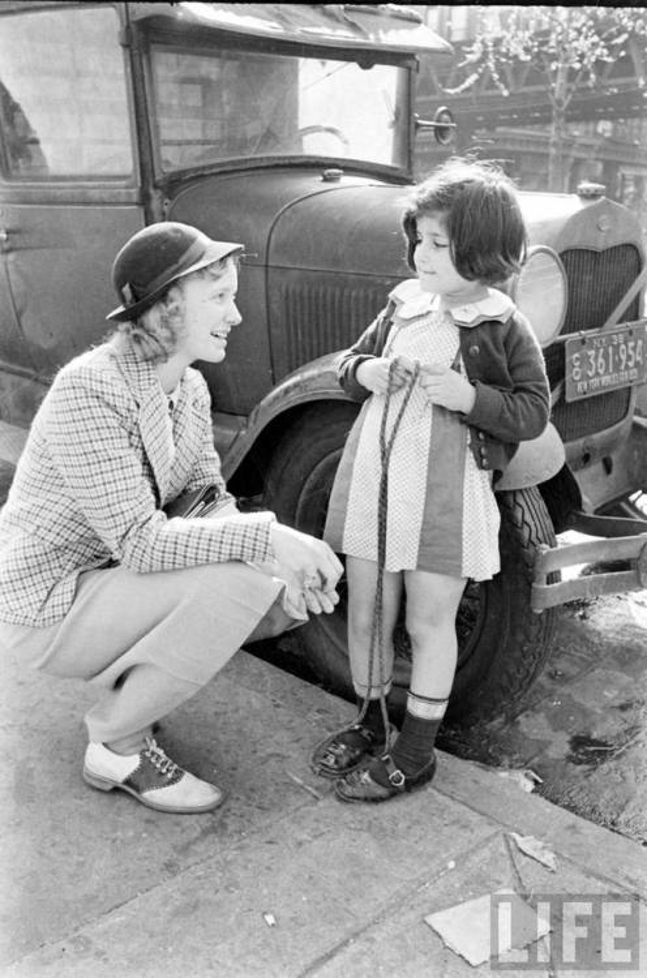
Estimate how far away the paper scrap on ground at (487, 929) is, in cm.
194.1
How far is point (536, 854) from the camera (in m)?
2.189
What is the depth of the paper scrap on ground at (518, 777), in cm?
277.7
